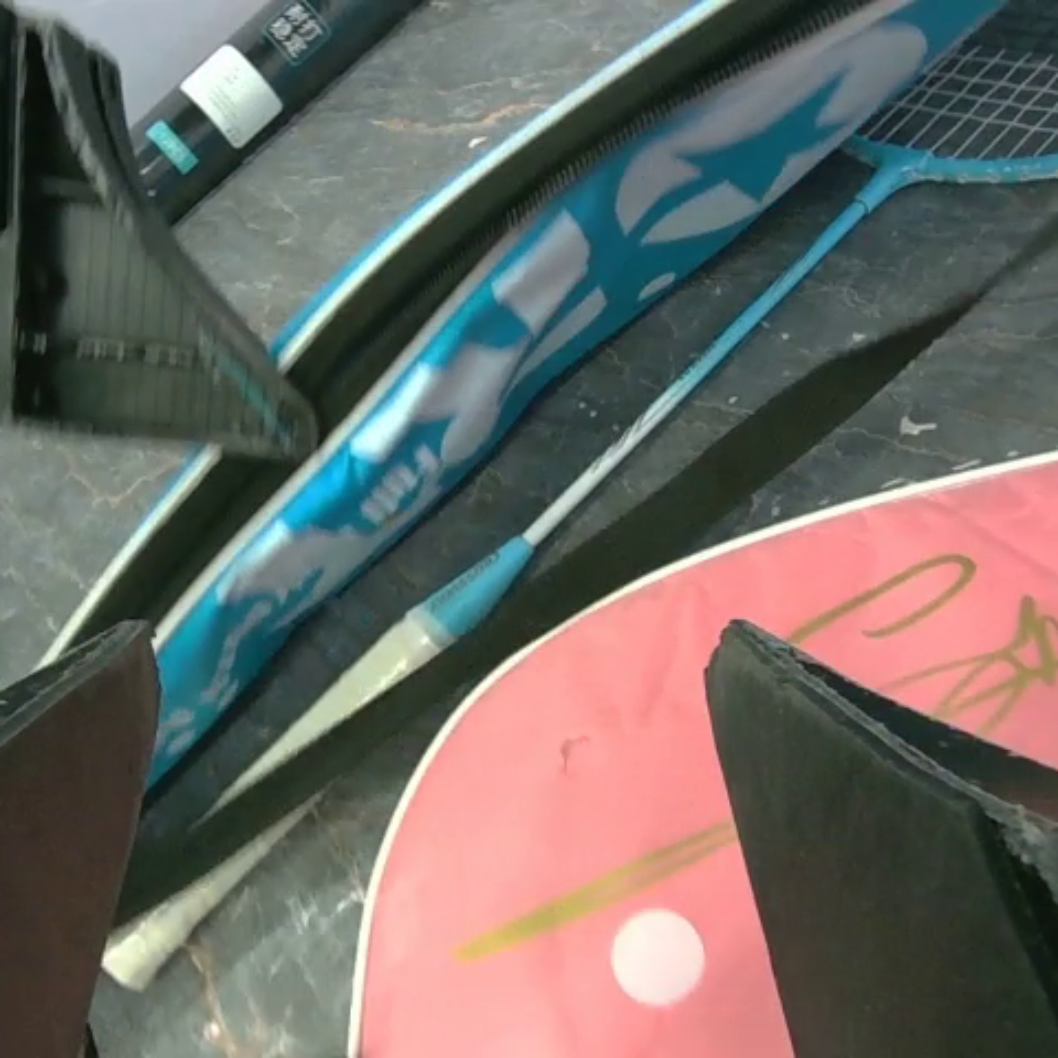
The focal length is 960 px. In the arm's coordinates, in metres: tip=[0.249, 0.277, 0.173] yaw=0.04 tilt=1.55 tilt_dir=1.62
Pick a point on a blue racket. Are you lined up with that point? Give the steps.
Blue racket: at (479, 589)
Going straight down, the gripper lands at: (635, 857)
Gap right in the picture ≈ -0.052 m
Gap up in the picture ≈ 0.112 m
Picture right, in the arm's axes = (cos(yaw), sin(yaw)) = (cos(0.04), sin(0.04)) = (0.999, 0.040)
Picture up, in the arm's axes = (-sin(yaw), cos(yaw)) = (-0.040, 0.999)
Move = gap right × picture right + gap up × picture up = -0.052 × (0.999, 0.040) + 0.112 × (-0.040, 0.999) = (-0.056, 0.110) m
Target = tip + move = (0.249, 0.277) + (-0.056, 0.110) = (0.193, 0.387) m
Distance to move = √((-0.056)² + 0.110²) = 0.123 m
Lined up (within 0.02 m)? 0.123 ≥ 0.02, so no
